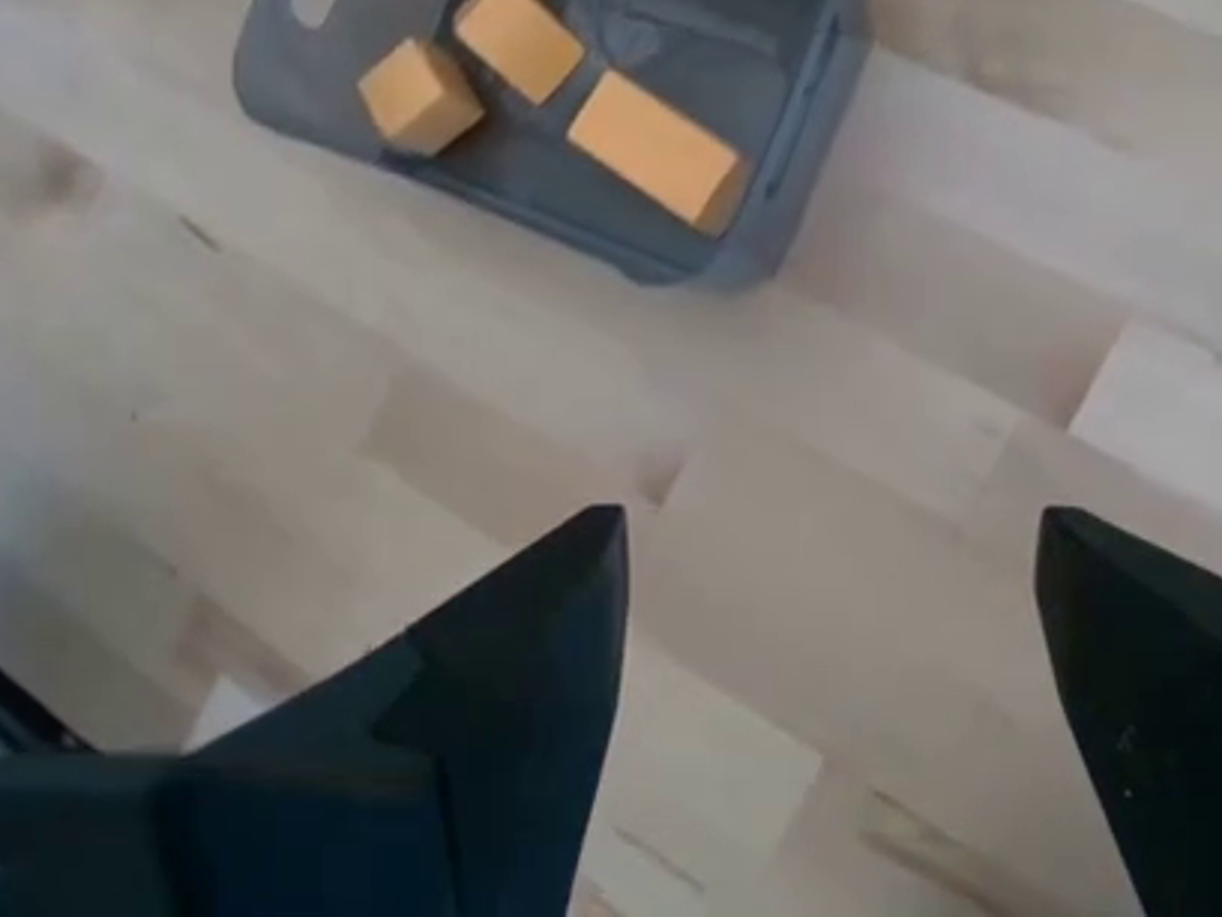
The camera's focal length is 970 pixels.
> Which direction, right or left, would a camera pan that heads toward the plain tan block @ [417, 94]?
left
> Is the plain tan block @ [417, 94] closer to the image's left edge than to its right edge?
yes
